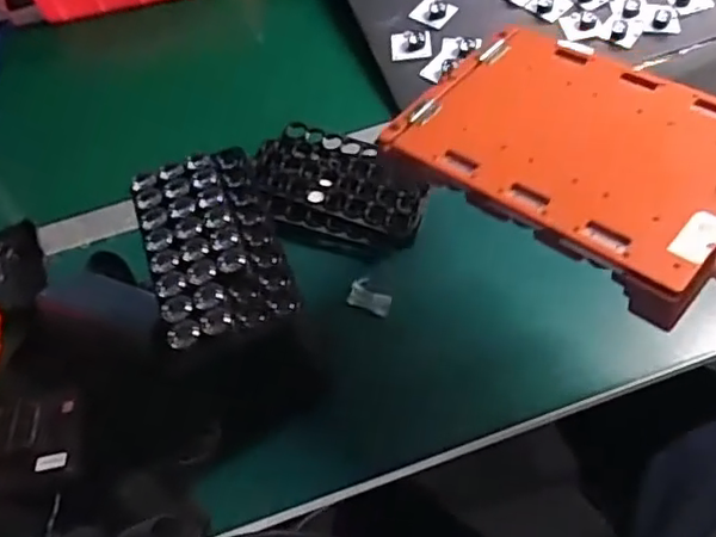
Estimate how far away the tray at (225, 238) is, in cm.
59.0
